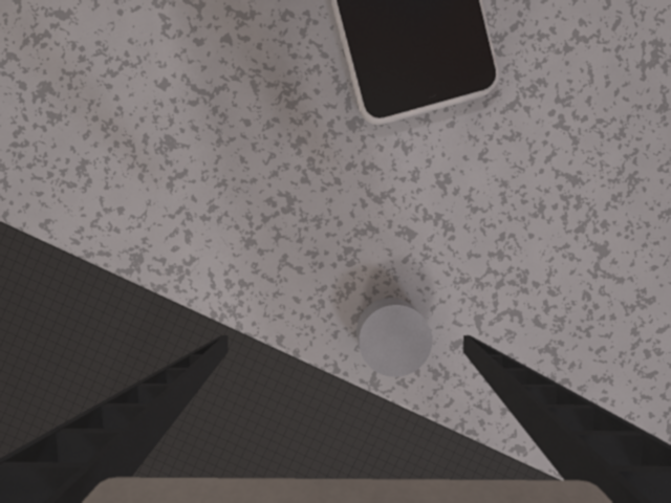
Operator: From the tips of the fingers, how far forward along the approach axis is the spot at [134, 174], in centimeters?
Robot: 7.3 centimeters
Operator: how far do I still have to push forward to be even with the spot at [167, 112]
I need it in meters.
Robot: 0.074 meters
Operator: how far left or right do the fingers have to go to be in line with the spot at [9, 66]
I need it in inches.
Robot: 7.0 inches left
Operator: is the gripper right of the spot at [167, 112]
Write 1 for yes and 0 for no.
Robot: 1
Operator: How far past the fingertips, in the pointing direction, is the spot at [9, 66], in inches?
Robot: 2.8 inches
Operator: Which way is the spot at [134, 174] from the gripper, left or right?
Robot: left
